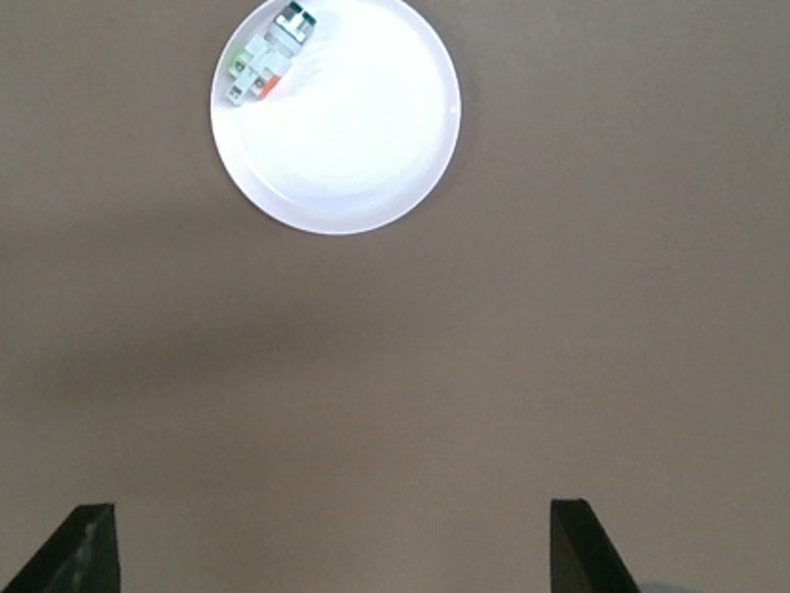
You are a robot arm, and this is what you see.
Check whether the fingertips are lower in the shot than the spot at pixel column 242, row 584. no
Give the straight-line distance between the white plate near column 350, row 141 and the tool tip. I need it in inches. 16.6 inches
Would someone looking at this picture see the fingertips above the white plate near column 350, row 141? no
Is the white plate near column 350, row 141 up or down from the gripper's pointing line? up
